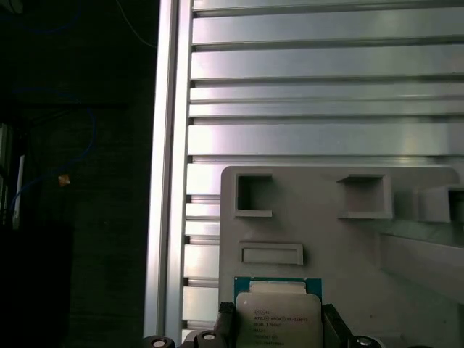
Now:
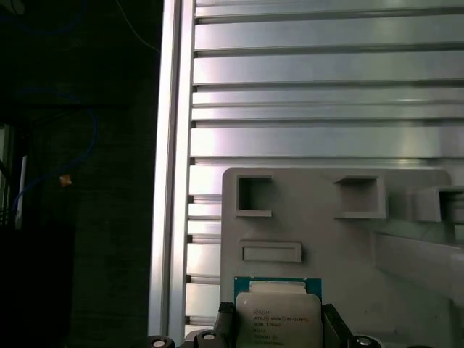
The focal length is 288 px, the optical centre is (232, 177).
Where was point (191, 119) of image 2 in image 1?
[188, 116]
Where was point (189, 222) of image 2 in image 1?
[187, 222]
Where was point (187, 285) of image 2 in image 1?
[184, 288]
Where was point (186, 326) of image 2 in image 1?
[183, 331]
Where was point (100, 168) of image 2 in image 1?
[99, 168]
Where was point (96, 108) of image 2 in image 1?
[94, 107]
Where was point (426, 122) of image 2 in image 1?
[432, 118]
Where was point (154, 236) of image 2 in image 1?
[150, 237]
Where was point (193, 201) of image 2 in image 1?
[191, 201]
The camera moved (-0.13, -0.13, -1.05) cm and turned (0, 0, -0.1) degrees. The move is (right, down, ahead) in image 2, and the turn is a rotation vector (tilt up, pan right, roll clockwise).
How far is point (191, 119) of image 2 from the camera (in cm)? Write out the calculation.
In image 1: (188, 116)
Lens distortion: small
Without the rotation = (188, 116) rotated by (0, 0, 0.1) degrees = (188, 116)
Shift in x = 188 - 191 = -3 px, too small to triangulate
Depth ~ 30.6 cm
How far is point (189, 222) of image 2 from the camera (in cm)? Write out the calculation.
In image 1: (187, 222)
Lens distortion: small
Without the rotation = (187, 222) rotated by (0, 0, 0.1) degrees = (187, 222)
Shift in x = 187 - 189 = -2 px, too small to triangulate
Depth ~ 29.4 cm
